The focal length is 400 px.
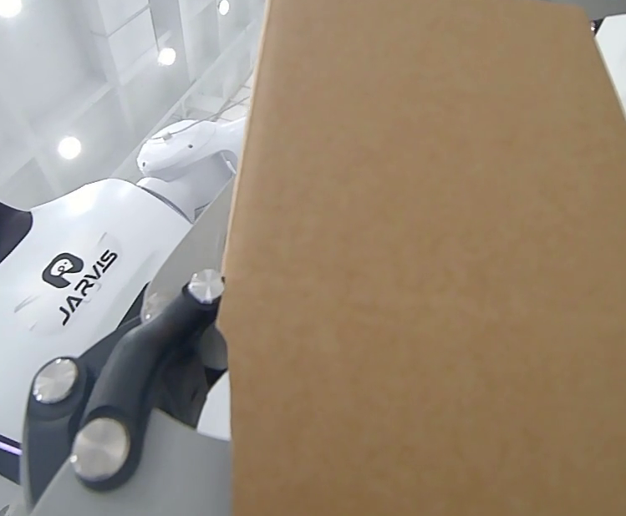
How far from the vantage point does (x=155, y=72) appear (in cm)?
491.8

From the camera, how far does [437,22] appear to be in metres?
0.083

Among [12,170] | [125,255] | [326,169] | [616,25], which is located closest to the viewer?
[326,169]

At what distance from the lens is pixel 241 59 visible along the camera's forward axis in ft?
20.141

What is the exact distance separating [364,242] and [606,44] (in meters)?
0.542

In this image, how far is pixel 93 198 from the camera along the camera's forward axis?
401 millimetres

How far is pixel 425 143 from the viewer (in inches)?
2.81

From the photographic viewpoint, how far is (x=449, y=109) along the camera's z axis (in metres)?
0.075

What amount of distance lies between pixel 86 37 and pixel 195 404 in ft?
17.709

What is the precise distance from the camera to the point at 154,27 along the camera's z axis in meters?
4.622

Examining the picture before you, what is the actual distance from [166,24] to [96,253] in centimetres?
566.4

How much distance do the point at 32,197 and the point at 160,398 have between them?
5281mm

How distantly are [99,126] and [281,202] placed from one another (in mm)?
5445

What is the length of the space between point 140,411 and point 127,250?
324 millimetres

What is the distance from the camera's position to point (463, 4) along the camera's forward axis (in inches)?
3.39

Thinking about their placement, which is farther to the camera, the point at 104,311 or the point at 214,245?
the point at 104,311

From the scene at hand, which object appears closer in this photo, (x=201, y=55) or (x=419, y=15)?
(x=419, y=15)

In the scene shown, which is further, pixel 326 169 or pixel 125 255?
pixel 125 255

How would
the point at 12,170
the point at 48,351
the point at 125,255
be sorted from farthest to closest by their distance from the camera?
the point at 12,170 > the point at 125,255 > the point at 48,351

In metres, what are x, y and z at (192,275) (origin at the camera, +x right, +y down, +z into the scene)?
(-0.027, 0.004, 0.087)

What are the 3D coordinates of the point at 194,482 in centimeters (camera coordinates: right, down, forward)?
(-1.7, 3.1, 6.0)

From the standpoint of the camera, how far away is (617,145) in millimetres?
73

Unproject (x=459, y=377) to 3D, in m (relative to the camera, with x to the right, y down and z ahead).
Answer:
(0.019, 0.016, 0.058)
